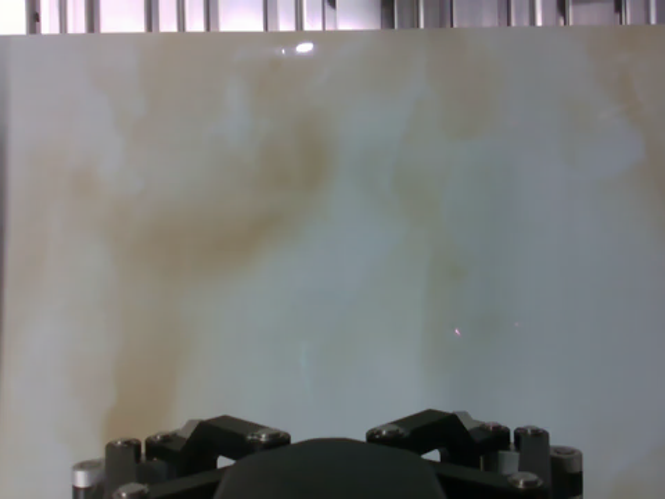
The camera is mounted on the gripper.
Estimate depth: the spot at (646, 229). -> 41.9 centimeters.
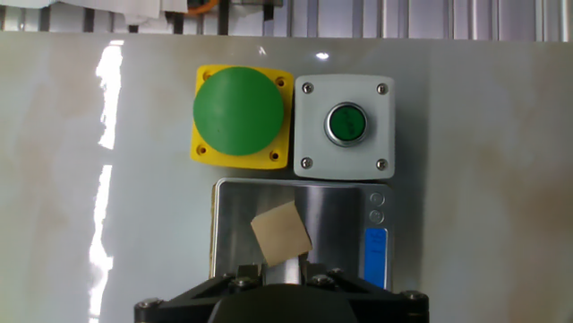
Estimate depth: the spot at (13, 287). -> 34.0 centimeters.
